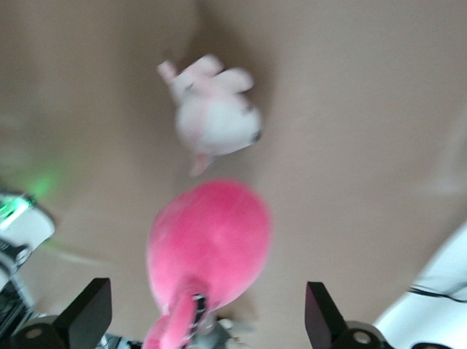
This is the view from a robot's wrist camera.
Q1. How far in the gripper's pointing direction does the pink toy @ (x=211, y=234) lie beyond the fingertips?
A1. 20.8 cm

Q2. How far ahead of the fingertips, along the approach axis, is the pale puppy plush @ (x=219, y=122)?
A2. 32.3 cm

Q3. wrist cam: the pale puppy plush @ (x=219, y=122) above or below the jaws' center line, how far
A3. Up: 11.2 cm

